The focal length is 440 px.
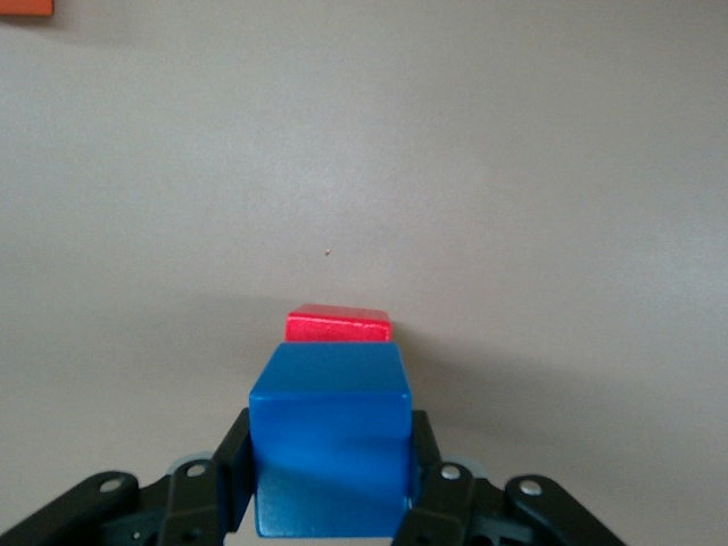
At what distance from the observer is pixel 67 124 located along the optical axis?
0.300 m

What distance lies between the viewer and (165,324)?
0.995 ft

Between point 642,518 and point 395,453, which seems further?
point 642,518

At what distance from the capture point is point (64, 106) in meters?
0.300

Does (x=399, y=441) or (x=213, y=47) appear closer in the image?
(x=399, y=441)

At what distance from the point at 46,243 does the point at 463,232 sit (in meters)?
0.289

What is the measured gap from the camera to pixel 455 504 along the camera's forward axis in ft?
0.334

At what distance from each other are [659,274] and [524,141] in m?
0.130

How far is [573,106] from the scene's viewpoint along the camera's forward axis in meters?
0.296

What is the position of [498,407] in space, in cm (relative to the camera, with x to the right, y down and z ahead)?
(9.1, 9.2, 30.3)

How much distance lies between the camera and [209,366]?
0.997 ft

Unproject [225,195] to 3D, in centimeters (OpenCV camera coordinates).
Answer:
(-9.6, -5.5, 30.0)

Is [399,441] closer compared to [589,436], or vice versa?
[399,441]

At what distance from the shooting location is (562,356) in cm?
30.1

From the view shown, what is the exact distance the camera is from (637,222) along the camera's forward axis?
0.298 m

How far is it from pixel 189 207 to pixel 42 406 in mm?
175

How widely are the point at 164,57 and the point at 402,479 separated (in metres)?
0.307

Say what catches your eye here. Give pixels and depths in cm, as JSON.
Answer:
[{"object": "blue block", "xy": [331, 437], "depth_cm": 13.0}]
